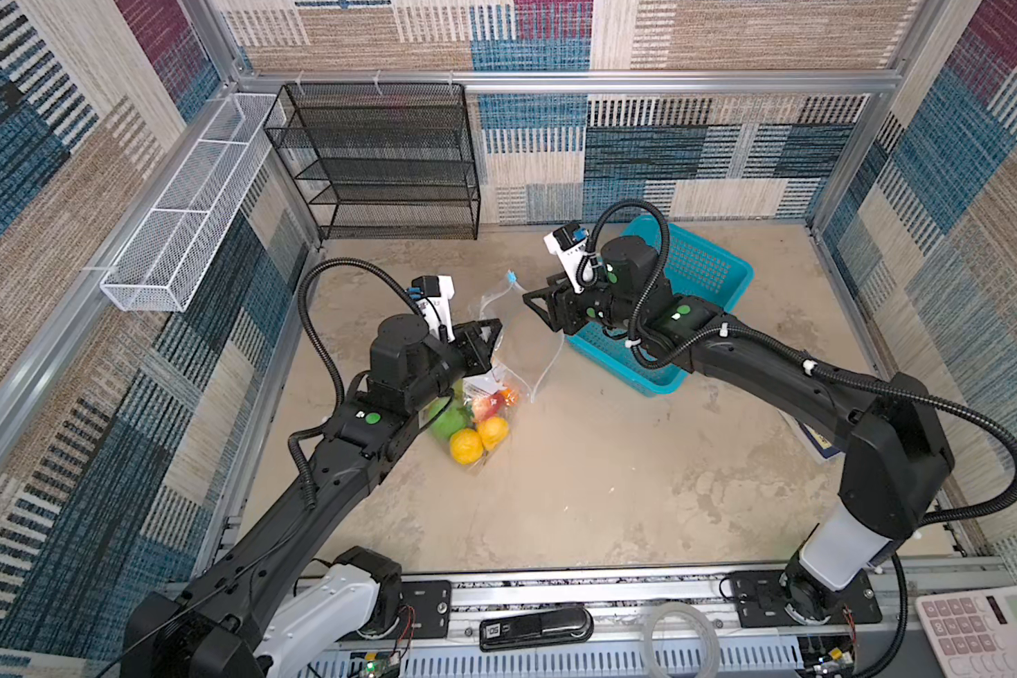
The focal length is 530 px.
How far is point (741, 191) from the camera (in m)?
1.21
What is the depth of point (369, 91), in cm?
94.2
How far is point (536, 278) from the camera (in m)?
1.13
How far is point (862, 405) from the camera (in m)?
0.47
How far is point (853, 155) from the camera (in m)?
1.09
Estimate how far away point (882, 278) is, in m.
1.04
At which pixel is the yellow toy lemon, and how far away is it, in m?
(494, 431), 0.877 m
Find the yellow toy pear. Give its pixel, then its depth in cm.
(466, 443), 85.3 cm
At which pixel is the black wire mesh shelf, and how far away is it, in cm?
(377, 161), 112.4 cm
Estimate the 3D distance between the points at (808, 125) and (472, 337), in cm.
83.9
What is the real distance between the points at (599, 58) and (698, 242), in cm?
40.2
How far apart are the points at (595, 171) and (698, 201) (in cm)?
26.3
